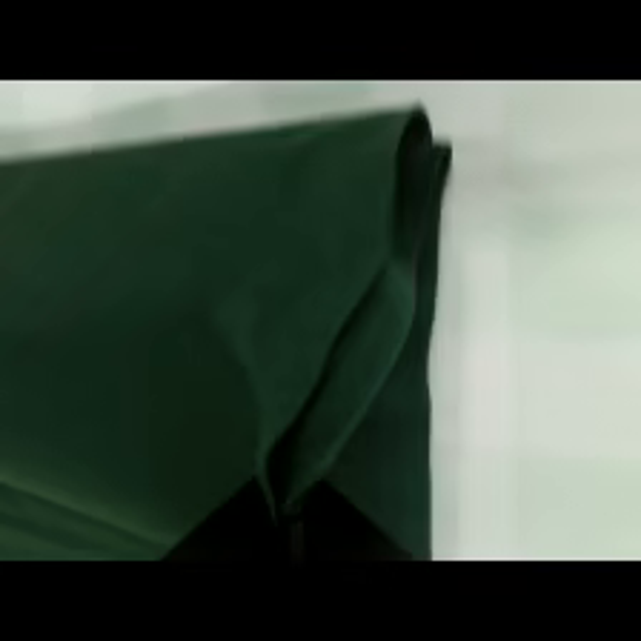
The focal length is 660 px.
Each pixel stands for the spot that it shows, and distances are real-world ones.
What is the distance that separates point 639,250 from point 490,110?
0.195ft

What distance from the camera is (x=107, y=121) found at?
0.886 feet

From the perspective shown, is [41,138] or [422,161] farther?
[41,138]

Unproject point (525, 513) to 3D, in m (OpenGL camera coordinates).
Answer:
(0.087, -0.055, -0.230)

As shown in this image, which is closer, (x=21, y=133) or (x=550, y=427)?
(x=550, y=427)

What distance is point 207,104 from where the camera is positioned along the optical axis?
244mm

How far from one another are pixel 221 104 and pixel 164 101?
2.7 cm

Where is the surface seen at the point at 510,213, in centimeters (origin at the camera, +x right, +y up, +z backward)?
(7.2, 4.4, -20.2)

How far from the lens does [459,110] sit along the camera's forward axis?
0.661ft

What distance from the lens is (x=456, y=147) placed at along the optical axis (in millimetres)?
205

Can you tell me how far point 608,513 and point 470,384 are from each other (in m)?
0.06

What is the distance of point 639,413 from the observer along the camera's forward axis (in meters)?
0.20

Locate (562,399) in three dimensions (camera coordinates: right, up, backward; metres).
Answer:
(0.092, -0.014, -0.212)

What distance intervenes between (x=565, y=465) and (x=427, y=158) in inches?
4.34

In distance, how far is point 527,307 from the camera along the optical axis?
208mm

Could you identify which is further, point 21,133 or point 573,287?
point 21,133

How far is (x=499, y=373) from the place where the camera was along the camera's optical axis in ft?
0.72

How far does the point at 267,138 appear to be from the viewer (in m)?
0.23

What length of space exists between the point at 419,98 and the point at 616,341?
0.316 feet

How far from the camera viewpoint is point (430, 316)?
223 mm

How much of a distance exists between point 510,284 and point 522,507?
0.08m
